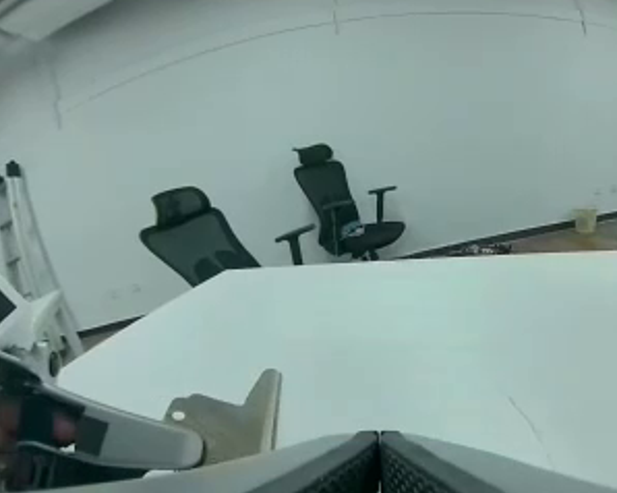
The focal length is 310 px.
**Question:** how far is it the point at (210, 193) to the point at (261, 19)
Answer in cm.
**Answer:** about 146 cm

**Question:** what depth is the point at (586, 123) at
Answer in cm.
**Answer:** about 224 cm

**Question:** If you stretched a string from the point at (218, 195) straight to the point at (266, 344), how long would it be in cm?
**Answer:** about 242 cm

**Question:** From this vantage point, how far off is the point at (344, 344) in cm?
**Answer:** about 33 cm

